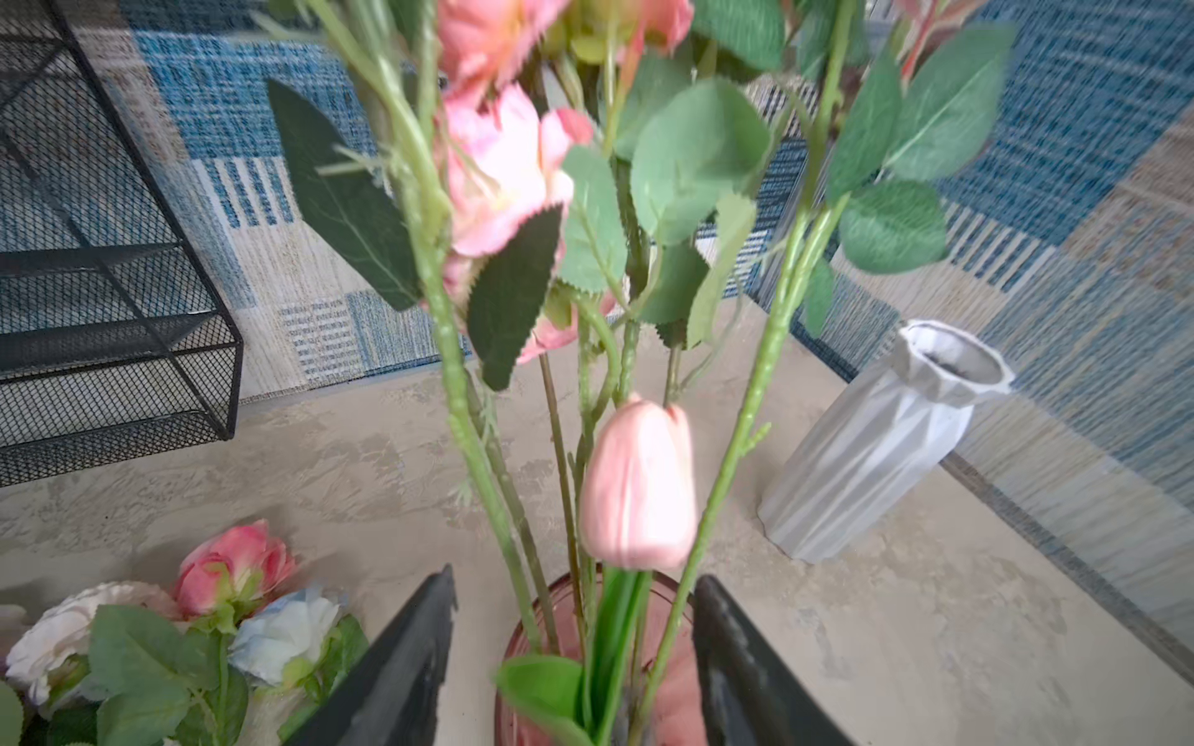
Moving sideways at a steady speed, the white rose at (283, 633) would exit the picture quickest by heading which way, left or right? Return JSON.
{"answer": "left"}

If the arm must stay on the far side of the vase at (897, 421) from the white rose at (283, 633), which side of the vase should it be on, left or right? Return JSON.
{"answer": "right"}

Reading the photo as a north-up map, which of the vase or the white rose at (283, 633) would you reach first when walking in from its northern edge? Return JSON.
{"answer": "the vase"}

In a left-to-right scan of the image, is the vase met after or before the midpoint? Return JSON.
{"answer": "after"}

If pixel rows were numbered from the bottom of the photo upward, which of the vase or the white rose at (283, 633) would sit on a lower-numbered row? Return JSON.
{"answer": "the white rose"}

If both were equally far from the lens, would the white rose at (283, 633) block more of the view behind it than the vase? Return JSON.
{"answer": "no"}

